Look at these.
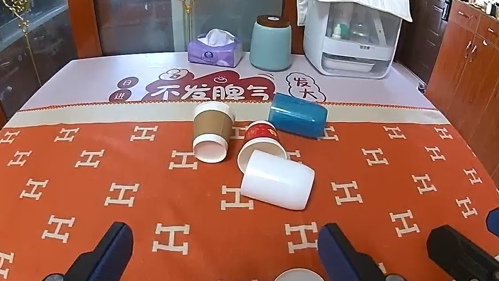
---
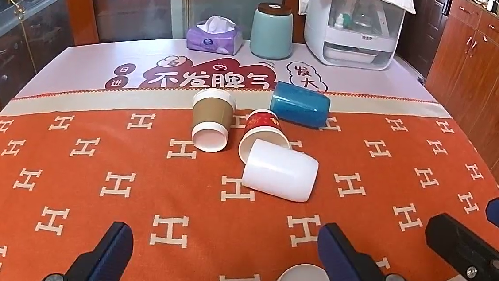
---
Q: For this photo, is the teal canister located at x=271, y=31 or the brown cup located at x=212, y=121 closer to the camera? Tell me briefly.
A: The brown cup is closest.
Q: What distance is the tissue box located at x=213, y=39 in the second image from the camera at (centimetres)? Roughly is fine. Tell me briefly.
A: It's roughly 68 cm from the lens.
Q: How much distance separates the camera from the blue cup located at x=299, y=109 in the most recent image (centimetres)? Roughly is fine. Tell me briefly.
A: About 46 cm from the camera.
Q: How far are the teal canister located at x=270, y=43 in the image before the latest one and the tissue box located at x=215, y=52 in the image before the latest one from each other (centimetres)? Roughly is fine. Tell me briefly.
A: Estimated: 15 cm.
